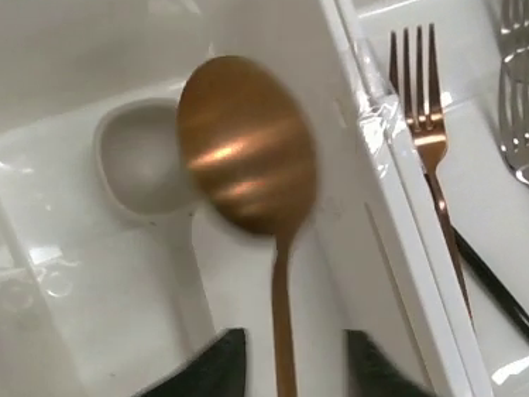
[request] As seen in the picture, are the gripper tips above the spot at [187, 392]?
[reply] Yes.
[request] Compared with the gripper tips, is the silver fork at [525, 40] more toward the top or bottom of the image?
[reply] The silver fork at [525, 40] is closer to the top edge than the gripper tips.
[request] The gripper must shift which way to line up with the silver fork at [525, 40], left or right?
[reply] I'd say right.
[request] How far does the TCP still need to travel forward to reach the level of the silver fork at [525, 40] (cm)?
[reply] Something like 18.0 centimetres.
